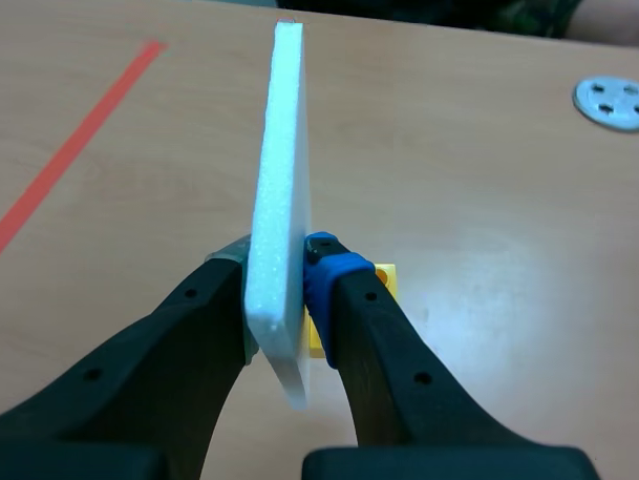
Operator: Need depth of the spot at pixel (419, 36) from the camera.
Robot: 17.5 in
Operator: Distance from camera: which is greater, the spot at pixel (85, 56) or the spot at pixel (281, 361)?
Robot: the spot at pixel (85, 56)
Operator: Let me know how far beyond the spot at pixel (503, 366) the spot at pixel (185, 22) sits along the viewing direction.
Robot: 9.1 in
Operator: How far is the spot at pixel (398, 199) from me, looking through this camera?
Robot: 12.8 in
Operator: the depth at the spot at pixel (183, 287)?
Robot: 3.7 in
